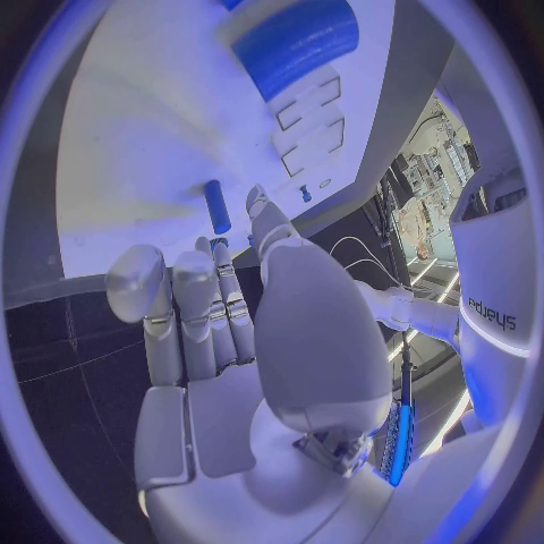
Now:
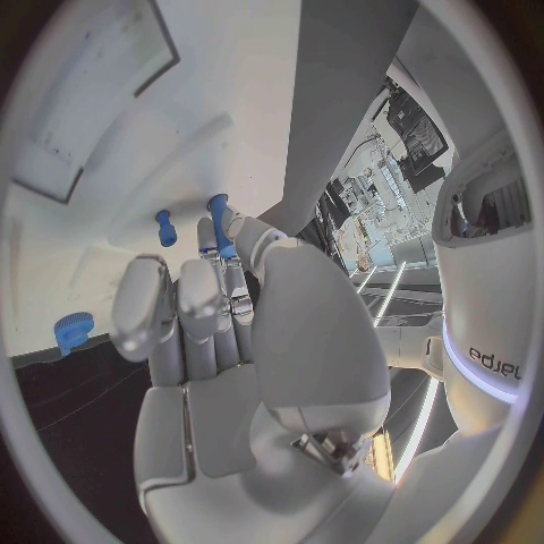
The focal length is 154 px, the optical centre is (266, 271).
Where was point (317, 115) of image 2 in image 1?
[379, 138]
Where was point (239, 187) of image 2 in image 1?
[335, 175]
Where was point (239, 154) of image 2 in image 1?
[340, 161]
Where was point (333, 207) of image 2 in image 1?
[396, 185]
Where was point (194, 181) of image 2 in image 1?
[319, 172]
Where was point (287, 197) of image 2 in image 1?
[357, 179]
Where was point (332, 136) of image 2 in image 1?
[389, 144]
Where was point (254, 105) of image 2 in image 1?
[351, 142]
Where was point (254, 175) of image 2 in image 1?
[343, 169]
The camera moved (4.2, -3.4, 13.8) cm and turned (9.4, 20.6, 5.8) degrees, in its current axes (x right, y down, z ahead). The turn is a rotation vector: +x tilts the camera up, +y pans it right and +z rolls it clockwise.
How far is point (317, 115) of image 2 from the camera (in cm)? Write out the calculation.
In image 1: (379, 138)
Lens distortion: too large to triangulate
Depth by eye ≈ 11.2 cm
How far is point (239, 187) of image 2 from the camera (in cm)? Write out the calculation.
In image 1: (335, 175)
Lens distortion: too large to triangulate
Depth by eye ≈ 14.4 cm
